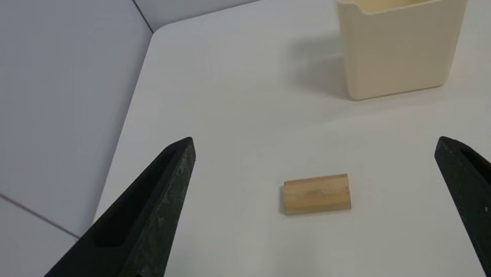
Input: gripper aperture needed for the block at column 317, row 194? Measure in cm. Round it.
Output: Just about 3 cm.
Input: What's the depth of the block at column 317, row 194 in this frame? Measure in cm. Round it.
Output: Estimated at 31 cm.
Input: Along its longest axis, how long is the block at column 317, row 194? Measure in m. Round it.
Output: 0.06 m, roughly.
